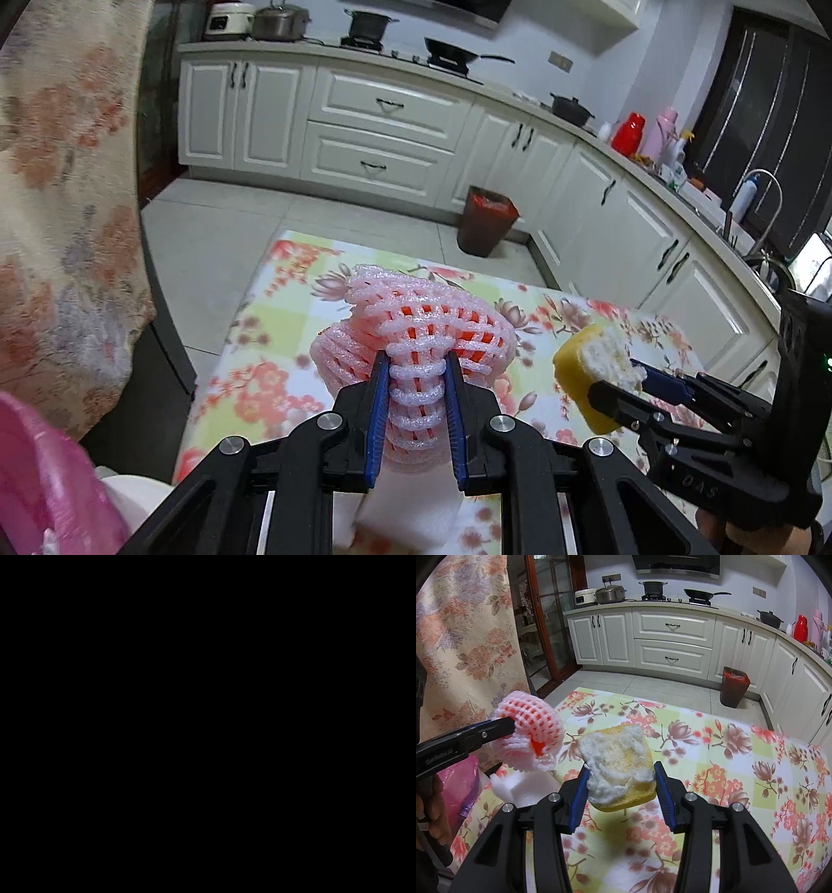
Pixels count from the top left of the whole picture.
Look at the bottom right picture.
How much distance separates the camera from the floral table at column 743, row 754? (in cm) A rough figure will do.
Approx. 24 cm.
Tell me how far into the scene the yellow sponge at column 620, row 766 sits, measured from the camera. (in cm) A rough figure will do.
Approx. 11 cm.
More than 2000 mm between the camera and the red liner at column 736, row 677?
No.
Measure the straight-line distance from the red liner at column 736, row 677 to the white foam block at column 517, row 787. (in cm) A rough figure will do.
Approx. 149 cm.
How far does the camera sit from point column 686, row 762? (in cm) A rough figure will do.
Approx. 25 cm.
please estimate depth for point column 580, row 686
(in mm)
Approx. 1675 mm.
